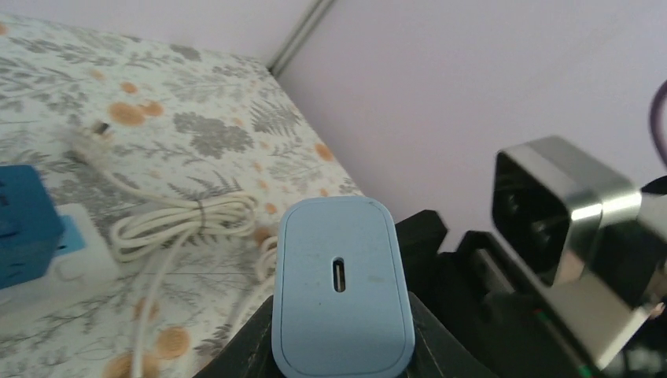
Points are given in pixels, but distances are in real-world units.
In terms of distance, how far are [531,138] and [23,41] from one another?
727 mm

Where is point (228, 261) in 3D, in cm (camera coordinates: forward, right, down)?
(39.4, -12.3, 8.5)

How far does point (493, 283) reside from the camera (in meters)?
0.160

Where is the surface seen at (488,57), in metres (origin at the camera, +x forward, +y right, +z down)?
(0.587, 0.266, -0.227)

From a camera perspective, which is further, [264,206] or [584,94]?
[584,94]

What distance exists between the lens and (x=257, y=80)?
2.296 ft

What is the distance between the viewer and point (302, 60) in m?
0.779

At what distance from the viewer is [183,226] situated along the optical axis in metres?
0.346

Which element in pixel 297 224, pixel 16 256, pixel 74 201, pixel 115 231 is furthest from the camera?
pixel 74 201

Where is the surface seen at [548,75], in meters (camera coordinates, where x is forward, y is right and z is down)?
(0.548, 0.348, -0.182)

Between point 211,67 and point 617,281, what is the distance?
0.653m

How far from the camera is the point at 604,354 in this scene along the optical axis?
0.412ft

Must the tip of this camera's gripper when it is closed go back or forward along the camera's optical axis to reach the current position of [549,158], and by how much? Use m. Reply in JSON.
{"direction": "forward", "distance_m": 0.021}

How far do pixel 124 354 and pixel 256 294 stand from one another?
132 mm

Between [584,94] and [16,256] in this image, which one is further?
[584,94]

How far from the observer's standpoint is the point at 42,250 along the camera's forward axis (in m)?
0.220

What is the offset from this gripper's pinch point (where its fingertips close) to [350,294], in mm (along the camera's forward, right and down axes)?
(-21, 2, -11)

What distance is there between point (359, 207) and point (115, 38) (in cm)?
57.1

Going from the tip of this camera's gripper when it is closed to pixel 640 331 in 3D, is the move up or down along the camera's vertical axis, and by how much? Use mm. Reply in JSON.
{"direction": "down", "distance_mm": 29}

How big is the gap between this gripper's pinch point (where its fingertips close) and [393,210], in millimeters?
643

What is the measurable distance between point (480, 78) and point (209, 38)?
0.498 m

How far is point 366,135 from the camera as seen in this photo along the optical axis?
729mm

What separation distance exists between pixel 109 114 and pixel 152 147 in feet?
0.203

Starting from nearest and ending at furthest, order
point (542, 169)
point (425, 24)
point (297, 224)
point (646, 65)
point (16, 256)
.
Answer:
point (297, 224) < point (542, 169) < point (16, 256) < point (646, 65) < point (425, 24)

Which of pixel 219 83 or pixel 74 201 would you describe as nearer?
pixel 74 201

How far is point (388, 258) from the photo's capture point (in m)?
0.079

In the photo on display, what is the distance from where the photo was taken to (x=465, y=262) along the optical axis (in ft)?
0.585
